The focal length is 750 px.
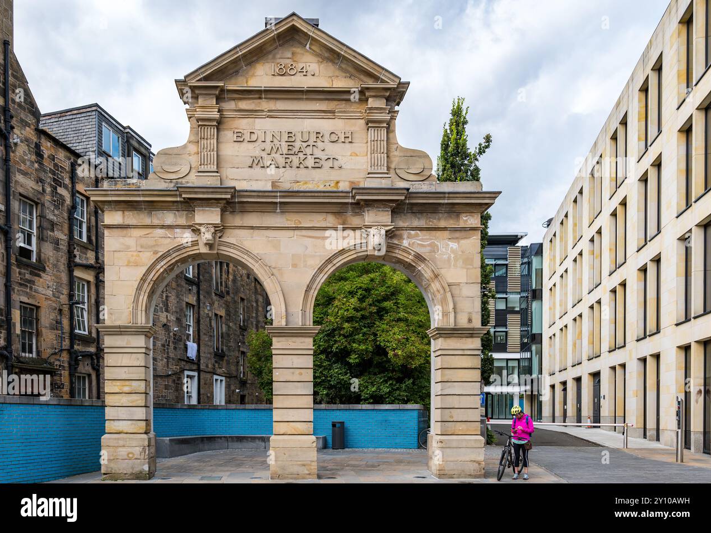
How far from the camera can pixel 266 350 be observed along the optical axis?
103 ft

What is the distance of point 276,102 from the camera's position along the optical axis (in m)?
16.6

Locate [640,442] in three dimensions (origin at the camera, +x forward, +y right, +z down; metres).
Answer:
(27.41, 10.42, 6.45)

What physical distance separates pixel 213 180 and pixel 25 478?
6981 millimetres

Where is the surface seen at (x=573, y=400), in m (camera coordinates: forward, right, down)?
(45.54, 13.25, 8.15)

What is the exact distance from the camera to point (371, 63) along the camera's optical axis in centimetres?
1623

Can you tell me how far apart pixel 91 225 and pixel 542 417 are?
4229 cm

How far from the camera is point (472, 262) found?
16.2 meters

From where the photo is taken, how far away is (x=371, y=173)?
1616 centimetres

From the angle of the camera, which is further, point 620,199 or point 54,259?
point 620,199

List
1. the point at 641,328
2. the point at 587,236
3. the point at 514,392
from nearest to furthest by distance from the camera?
the point at 641,328 < the point at 587,236 < the point at 514,392

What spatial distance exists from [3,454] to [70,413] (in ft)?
8.33

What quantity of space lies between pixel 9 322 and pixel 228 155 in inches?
332

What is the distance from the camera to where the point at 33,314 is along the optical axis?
2159cm

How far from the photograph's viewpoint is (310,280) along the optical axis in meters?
16.0

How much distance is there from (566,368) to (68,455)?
3767cm

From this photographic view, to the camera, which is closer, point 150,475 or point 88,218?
point 150,475

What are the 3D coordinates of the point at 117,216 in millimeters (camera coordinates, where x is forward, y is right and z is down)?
(15842, -5034, -1055)

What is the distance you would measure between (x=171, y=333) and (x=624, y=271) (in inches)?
756

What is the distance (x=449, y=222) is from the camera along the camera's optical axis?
1620cm

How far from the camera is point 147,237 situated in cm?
1589
